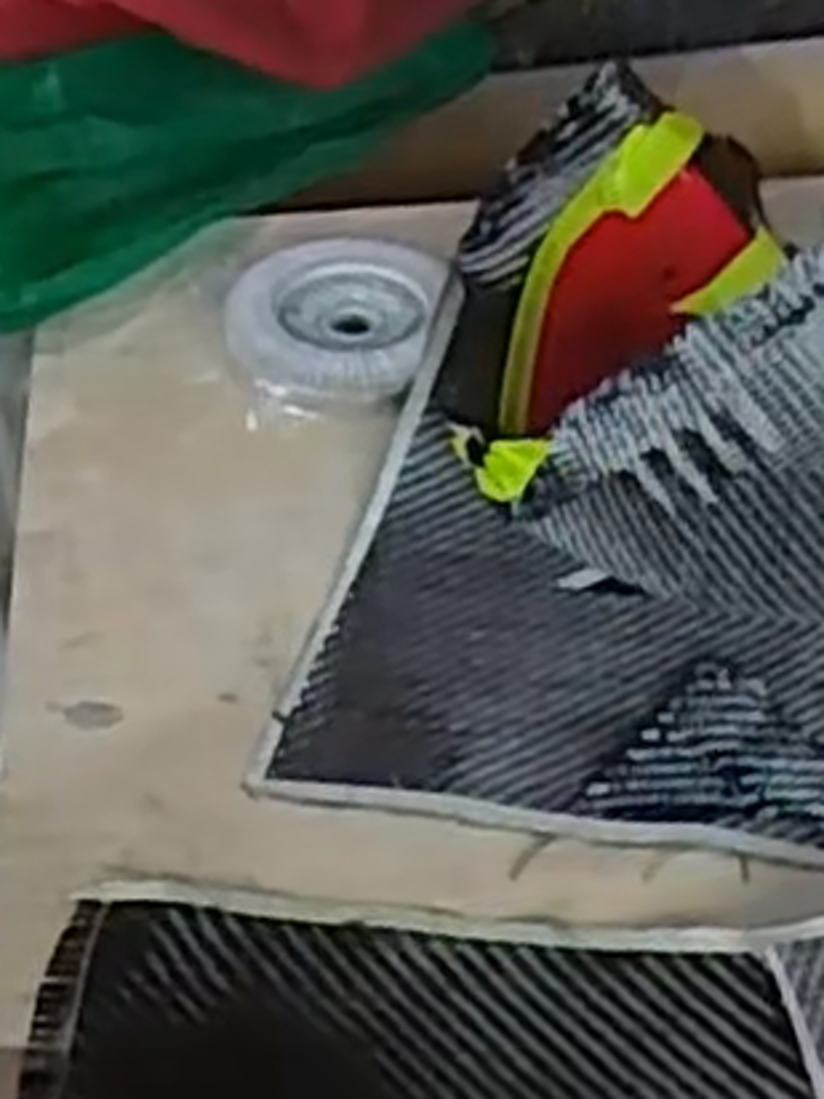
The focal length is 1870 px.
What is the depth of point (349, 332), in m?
0.72
